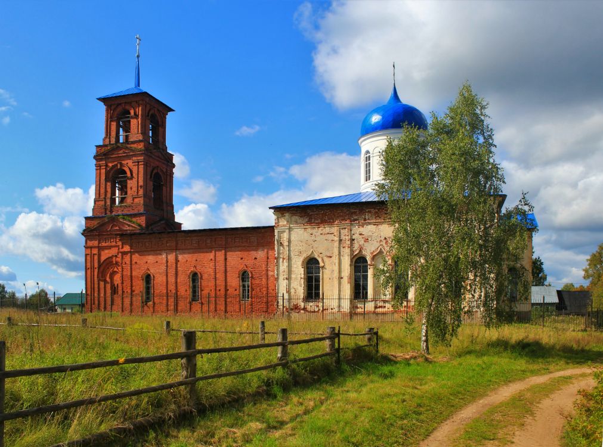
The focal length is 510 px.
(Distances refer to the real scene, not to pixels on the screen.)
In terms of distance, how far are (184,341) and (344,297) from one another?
17.1 meters

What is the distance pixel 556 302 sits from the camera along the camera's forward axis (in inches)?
1636

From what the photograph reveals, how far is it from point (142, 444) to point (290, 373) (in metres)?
3.85

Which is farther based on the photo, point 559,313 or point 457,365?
point 559,313

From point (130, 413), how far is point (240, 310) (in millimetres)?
20489

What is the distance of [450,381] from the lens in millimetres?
11125

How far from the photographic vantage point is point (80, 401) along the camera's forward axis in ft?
19.8

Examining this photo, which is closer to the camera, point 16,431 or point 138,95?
point 16,431

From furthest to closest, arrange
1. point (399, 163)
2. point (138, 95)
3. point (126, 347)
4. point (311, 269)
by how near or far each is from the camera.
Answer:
point (138, 95), point (311, 269), point (399, 163), point (126, 347)

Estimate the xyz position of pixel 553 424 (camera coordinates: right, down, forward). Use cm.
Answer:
(410, 326, 832)

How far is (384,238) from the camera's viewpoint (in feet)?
79.2

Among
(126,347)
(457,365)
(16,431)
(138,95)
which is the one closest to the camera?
(16,431)

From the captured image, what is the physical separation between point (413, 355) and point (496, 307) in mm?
3371

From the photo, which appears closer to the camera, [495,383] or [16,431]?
[16,431]

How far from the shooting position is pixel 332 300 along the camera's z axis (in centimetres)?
2467

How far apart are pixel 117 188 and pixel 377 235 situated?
1864 cm

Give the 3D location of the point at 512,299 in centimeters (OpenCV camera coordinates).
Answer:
(649, 234, 1576)

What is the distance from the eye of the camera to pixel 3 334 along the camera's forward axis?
12664mm

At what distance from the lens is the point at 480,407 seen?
9.34m

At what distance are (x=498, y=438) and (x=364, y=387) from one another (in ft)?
9.83

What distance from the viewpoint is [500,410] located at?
9.08 m

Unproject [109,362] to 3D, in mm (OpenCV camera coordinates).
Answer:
(-2440, 1762, 6508)

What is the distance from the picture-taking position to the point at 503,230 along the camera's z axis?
15.4 metres
